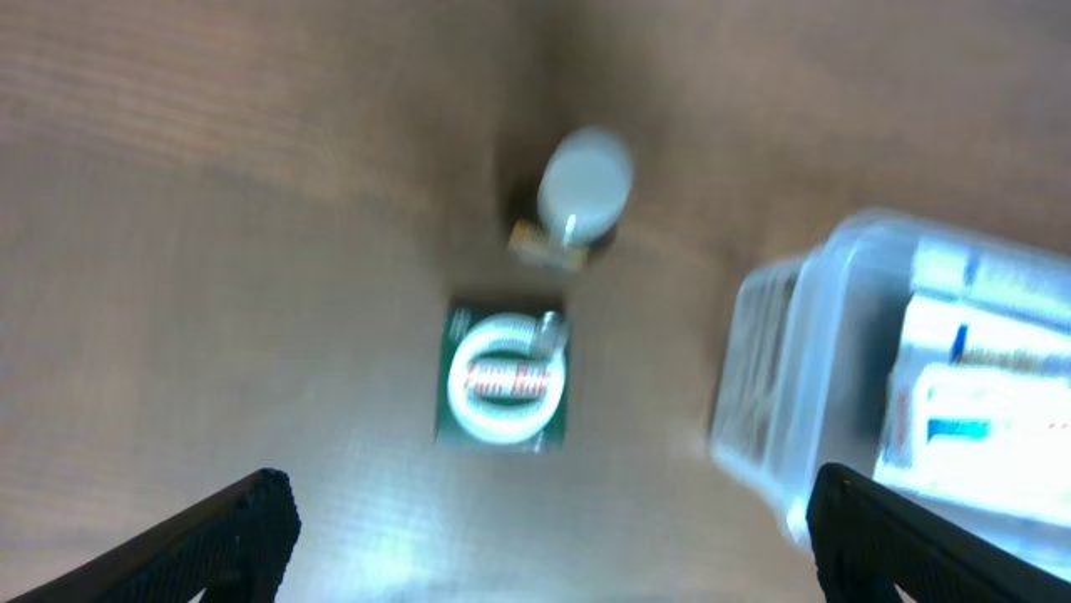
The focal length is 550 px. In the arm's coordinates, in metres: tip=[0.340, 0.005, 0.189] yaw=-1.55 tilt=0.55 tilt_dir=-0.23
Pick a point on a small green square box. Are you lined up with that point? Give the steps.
Small green square box: pixel (504, 367)
Where the gripper would land: (484, 399)
Gap right in the image ≈ 0.009 m
Gap up in the image ≈ 0.016 m
Image right, in the arm's axes = (cos(yaw), sin(yaw)) = (cos(-1.55), sin(-1.55)) = (0.021, -1.000)
Image up, in the arm's axes = (-sin(yaw), cos(yaw)) = (1.000, 0.021)
Move = gap right × image right + gap up × image up = 0.009 × (0.021, -1.000) + 0.016 × (1.000, 0.021) = (0.016, -0.009) m
Goal = tip + move = (0.340, 0.005) + (0.016, -0.009) = (0.356, -0.004) m
Length of the move = √(0.016² + (-0.009)²) = 0.018 m
Lined up (within 0.02 m)? 0.018 < 0.02, so yes
